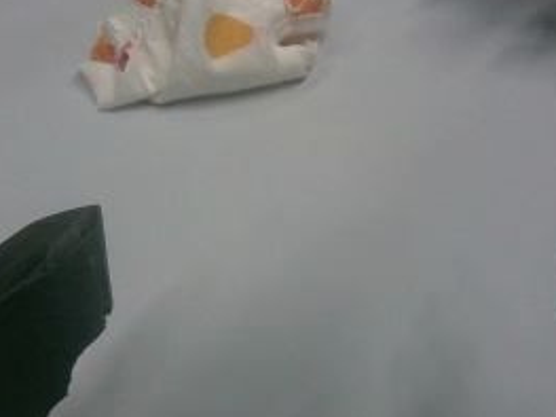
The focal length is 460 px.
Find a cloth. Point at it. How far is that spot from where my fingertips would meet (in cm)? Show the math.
Where the fingertips would meet: pixel (331, 238), depth ~ 11.4 cm
Cloth: pixel (208, 26), depth ~ 24.4 cm
Forward = object depth - fingertip depth = 24.4 - 11.4 = 13.0 cm
Right of the fingertips ~ -5.4 cm
Down from the fingertips ~ -10.4 cm
Straight-line distance = sqrt(forward**2 + right**2 + down**2) = sqrt(13.0**2 + (-5.4)**2 + (-10.4)**2) = 17.5 cm
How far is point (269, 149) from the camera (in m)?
0.230
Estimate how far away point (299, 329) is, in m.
0.164
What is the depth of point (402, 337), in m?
0.162
